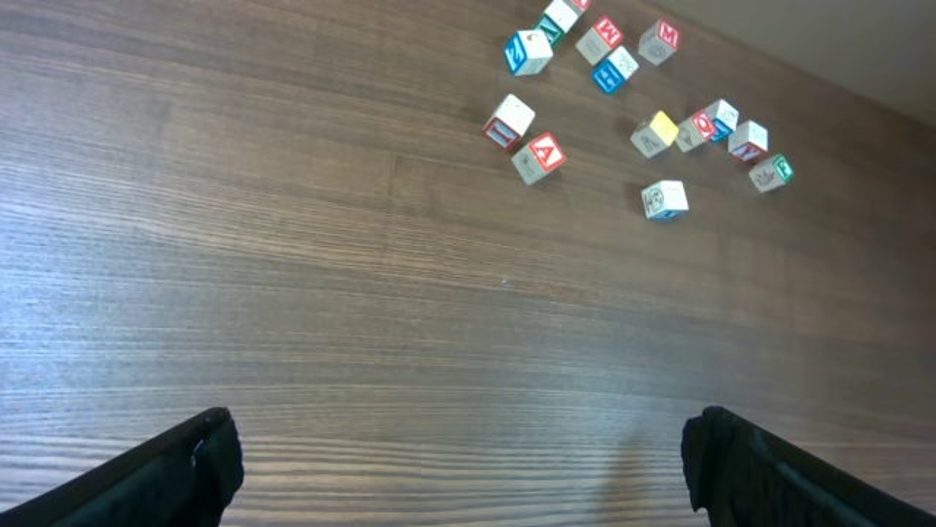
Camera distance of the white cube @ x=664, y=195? ~46.4 centimetres.
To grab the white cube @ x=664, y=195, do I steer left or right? Right.
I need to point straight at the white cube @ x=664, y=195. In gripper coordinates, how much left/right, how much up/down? Right 19.2 centimetres, down 7.1 centimetres.
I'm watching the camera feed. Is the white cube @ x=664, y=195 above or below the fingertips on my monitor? Above.
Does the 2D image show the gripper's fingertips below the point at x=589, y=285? Yes.
